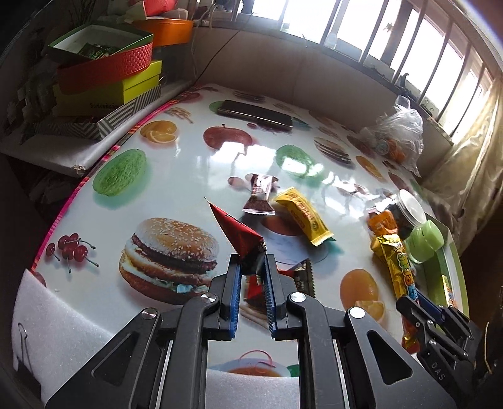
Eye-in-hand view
1. First claim: the yellow packet at (302, 212) is nearer the camera than the phone. Second claim: the phone is nearer the camera than the yellow packet at (302, 212). Which is false, the first claim or the second claim?
the second claim
2. If the lens is focused on the phone, should I tell the photographer to turn the focus nearer or farther to sharpen the yellow packet at (302, 212)?
nearer
